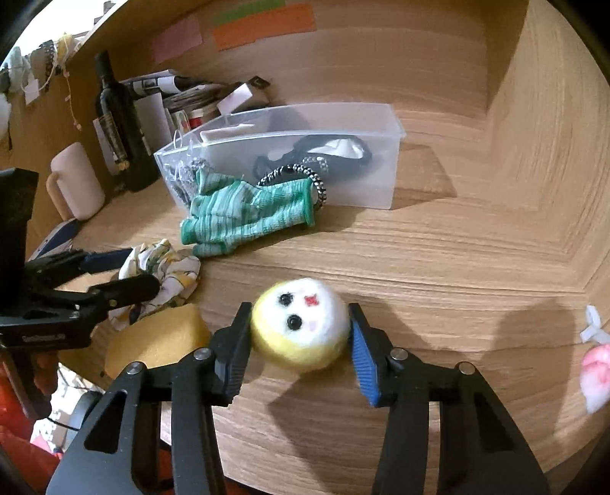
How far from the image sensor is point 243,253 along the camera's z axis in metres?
0.191

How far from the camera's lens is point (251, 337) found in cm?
10.0

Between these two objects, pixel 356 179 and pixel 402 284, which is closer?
pixel 402 284

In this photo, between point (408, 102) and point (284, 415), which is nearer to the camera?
point (284, 415)

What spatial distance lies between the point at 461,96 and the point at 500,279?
0.370 meters

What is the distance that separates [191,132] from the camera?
0.263 meters

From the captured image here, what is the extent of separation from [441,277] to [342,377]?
0.325ft

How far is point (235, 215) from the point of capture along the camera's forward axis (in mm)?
180

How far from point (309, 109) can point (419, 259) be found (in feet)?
0.842

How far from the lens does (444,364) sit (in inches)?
4.17

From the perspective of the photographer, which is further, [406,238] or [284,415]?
[406,238]

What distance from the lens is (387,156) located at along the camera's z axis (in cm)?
16.3

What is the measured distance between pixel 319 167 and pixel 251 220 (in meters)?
0.073

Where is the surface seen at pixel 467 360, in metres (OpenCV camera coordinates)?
(0.097, 0.061, 0.103)

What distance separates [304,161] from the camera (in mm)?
188

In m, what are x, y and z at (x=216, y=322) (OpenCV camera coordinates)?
(-0.057, 0.044, 0.146)

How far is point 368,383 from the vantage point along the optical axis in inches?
2.84

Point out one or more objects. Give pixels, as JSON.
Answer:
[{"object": "white mug", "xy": [76, 182]}, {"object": "clear plastic bin", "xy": [381, 133]}, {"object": "yellow sponge", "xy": [156, 342]}, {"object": "small pink toy", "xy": [594, 373]}, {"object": "dark bottle", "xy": [117, 126]}, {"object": "black-and-white hair tie", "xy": [306, 172]}]
